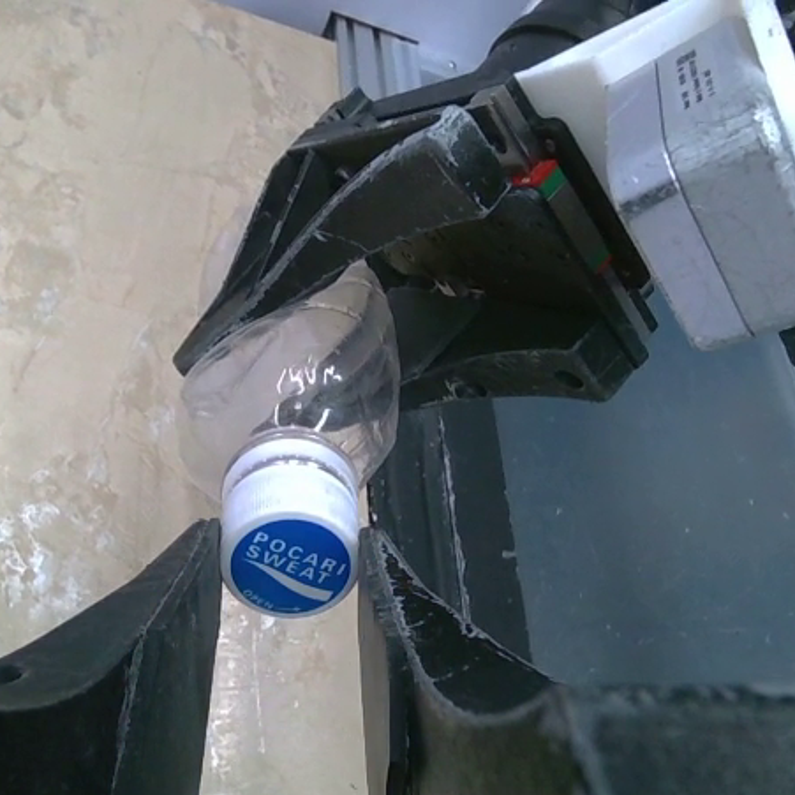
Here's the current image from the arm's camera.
Prompt: Let's figure out how wide the small bottle near column 289, row 404 is.
Response: It measures about 5.8 centimetres.

Prompt: What's the camera depth reading for the small bottle near column 289, row 404?
Response: Maybe 17.2 centimetres.

